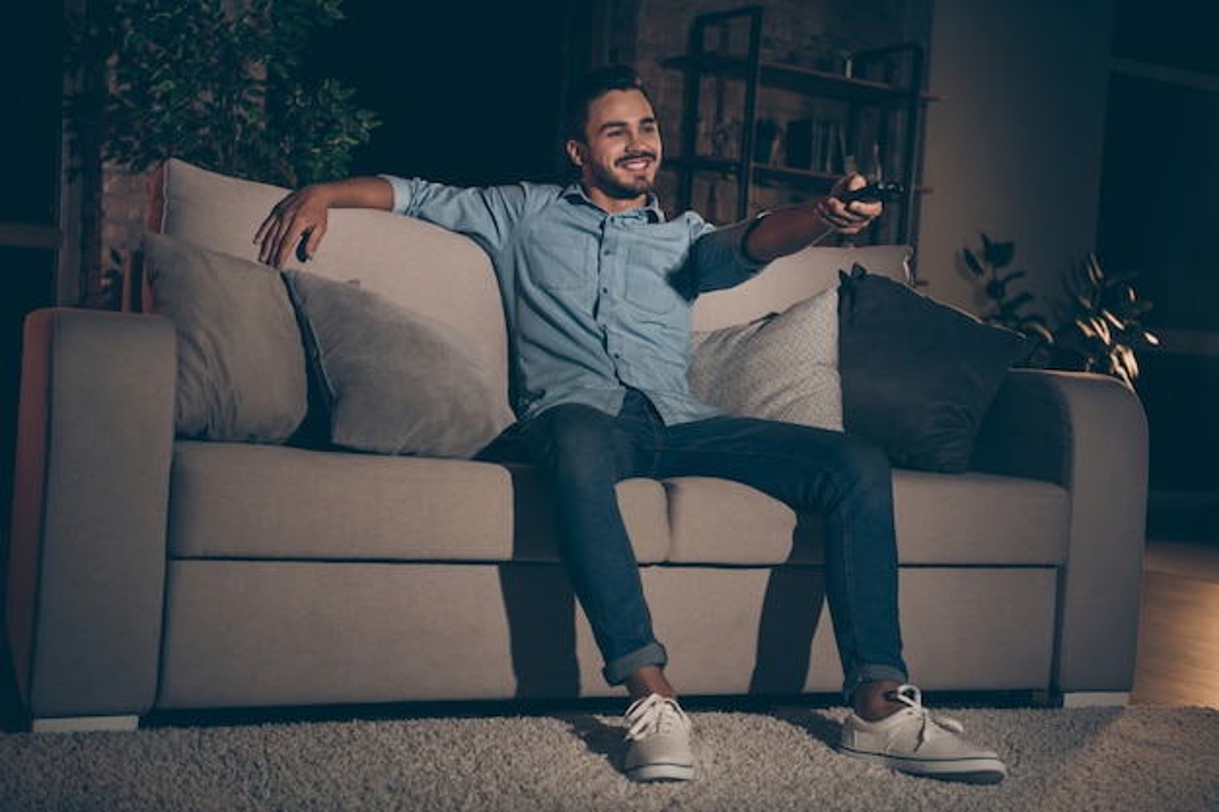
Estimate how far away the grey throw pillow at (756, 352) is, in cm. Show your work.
Edge pixels: (691, 359), (838, 359)
Real span ≈ 29.0 cm
Span in pixels = 838 − 691 = 147 px
Focal length ≈ 1380 px
Depth = focal length × real span / span in pixels = 1380 × 29.0 / 147 = 272.2 cm
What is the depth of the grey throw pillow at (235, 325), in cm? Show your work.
Edge pixels: (144, 234), (286, 442)
Real span ≈ 41.2 cm
Span in pixels = √((286 − 144)² + (442 − 234)²) = 252 px
Depth = focal length × real span / span in pixels = 1380 × 41.2 / 252 = 225.6 cm
